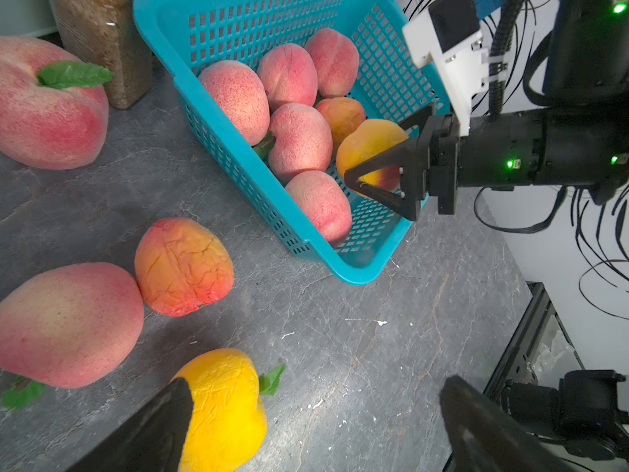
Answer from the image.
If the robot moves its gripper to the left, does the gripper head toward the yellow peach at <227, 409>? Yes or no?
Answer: Yes.
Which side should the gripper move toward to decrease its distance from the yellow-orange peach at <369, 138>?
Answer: right
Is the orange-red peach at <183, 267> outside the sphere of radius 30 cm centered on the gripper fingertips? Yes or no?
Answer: No.
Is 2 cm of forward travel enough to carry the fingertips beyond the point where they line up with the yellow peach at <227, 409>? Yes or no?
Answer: No.
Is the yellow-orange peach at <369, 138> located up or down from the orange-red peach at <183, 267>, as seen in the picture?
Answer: up
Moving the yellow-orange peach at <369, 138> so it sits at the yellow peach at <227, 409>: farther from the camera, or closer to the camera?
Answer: closer
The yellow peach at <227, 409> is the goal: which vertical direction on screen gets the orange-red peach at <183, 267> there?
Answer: down
